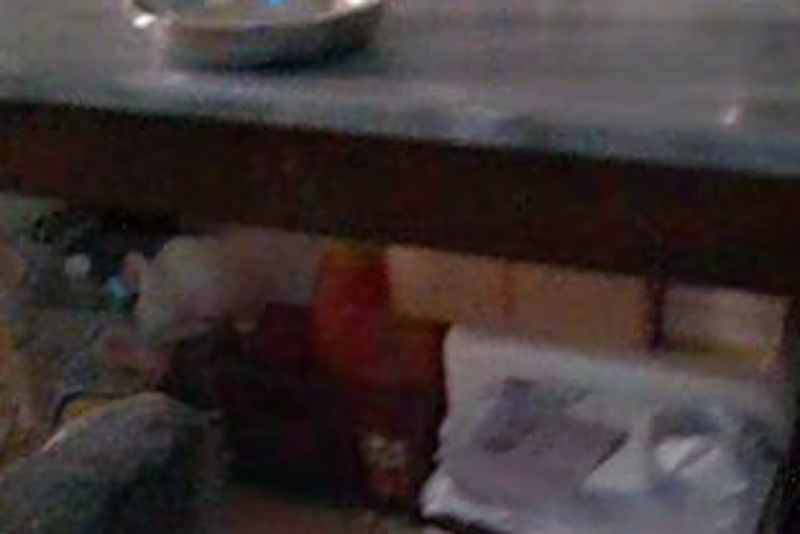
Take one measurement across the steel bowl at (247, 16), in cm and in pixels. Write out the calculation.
Actual size: about 13.2 cm
Edge pixels: (140, 25), (385, 6)
Size in the image = sqrt((385 - 140)^2 + (25 - 6)^2) = 246 px
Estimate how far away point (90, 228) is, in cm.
128.1
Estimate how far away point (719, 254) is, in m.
0.504
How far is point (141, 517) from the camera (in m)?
0.078
